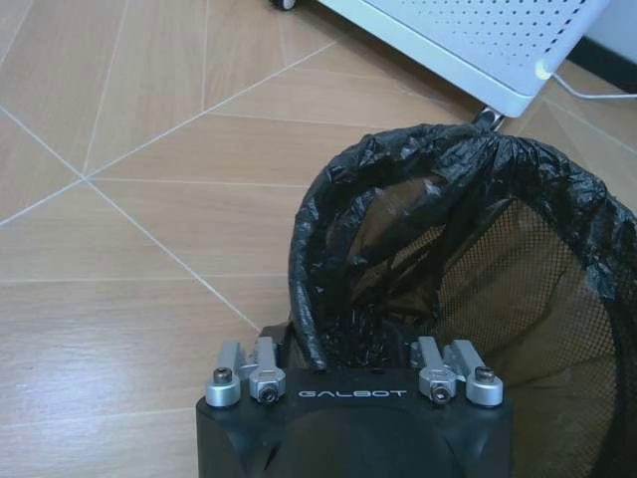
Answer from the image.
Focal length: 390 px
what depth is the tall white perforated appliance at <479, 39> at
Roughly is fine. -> 0.62 meters.
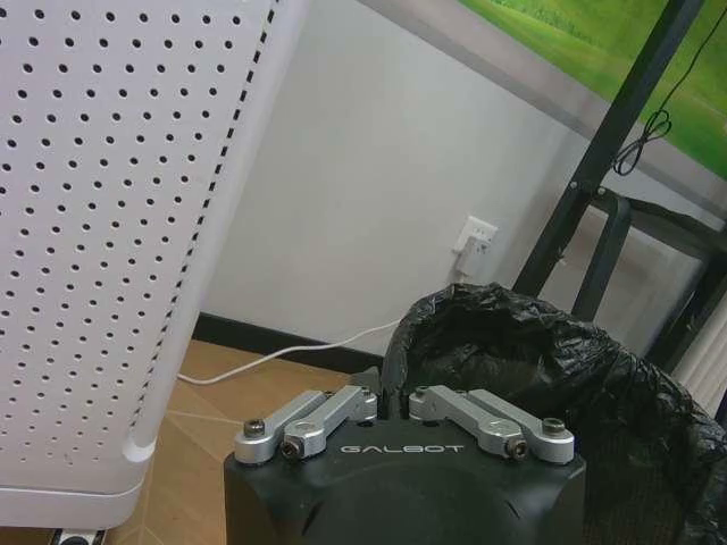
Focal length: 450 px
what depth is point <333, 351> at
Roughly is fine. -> 1.00 meters.
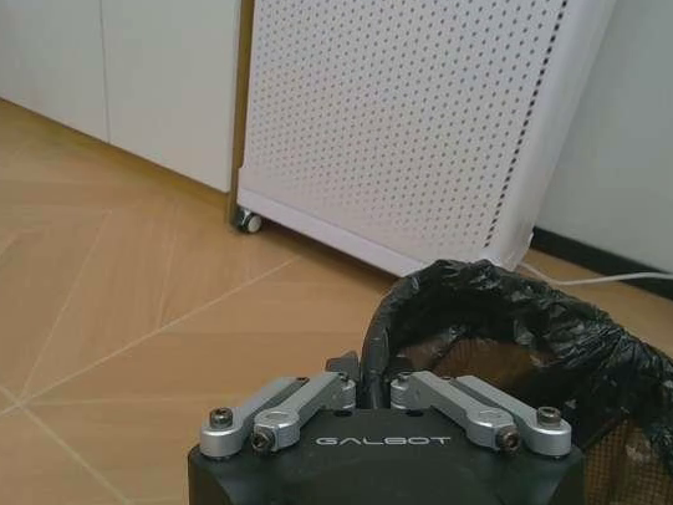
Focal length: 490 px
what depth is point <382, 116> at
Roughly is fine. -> 0.80 meters.
